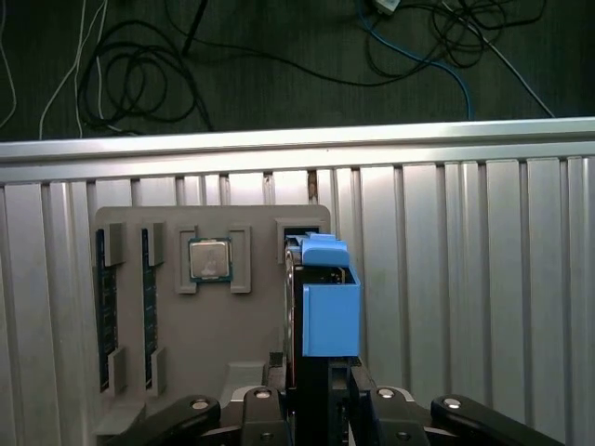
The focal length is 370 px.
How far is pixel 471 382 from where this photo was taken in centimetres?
35.0

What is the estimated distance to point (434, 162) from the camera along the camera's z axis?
342 mm

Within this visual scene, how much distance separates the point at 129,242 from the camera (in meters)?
0.323

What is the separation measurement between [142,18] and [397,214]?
3.880 feet

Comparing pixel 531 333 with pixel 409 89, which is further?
pixel 409 89

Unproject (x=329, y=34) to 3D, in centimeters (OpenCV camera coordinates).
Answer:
(10.2, -61.5, 116.2)

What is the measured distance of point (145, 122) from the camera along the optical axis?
1153mm

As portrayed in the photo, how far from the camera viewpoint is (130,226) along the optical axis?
323 millimetres

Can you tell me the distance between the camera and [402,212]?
344mm

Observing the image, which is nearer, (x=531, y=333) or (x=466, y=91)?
(x=531, y=333)

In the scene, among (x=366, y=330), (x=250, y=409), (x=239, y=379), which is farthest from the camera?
(x=366, y=330)

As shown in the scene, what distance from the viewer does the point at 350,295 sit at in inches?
4.95

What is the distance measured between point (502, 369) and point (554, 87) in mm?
1218

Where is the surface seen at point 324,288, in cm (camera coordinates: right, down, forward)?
(0.9, 2.0, 12.5)

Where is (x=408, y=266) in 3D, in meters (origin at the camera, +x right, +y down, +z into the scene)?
(0.104, 0.036, 0.344)

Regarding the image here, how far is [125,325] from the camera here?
1.073 feet

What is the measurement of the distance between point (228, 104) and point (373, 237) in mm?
950

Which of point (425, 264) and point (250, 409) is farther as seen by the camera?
point (425, 264)

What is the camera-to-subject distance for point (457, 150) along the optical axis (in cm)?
34.1

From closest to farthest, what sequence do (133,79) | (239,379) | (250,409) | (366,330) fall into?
(250,409) → (239,379) → (366,330) → (133,79)

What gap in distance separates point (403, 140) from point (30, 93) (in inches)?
50.99

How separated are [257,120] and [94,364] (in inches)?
37.30

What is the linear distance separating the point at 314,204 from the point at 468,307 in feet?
0.578
